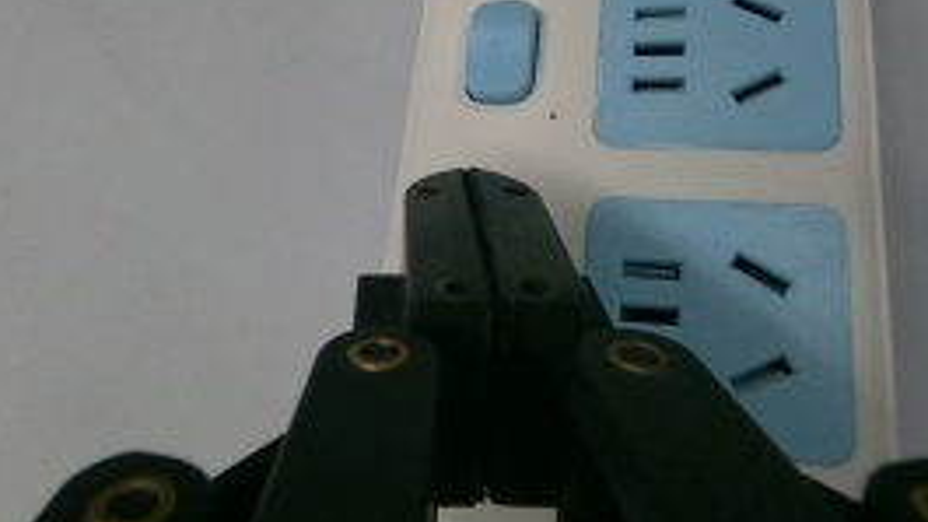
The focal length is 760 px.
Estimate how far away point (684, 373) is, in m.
0.067
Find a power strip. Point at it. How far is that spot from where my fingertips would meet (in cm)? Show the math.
Where the fingertips would meet: pixel (447, 219), depth ≈ 11.2 cm
Power strip: pixel (642, 68), depth ≈ 11.9 cm
Forward = object depth − fingertip depth = 11.9 − 11.2 = 0.7 cm
Right of the fingertips ≈ 3.1 cm
Down from the fingertips ≈ -2.3 cm
Total distance = √(forward² + right² + down²) = √(0.7² + 3.1² + (-2.3)²) = 3.9 cm
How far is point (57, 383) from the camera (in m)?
0.166
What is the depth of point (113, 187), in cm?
18.0
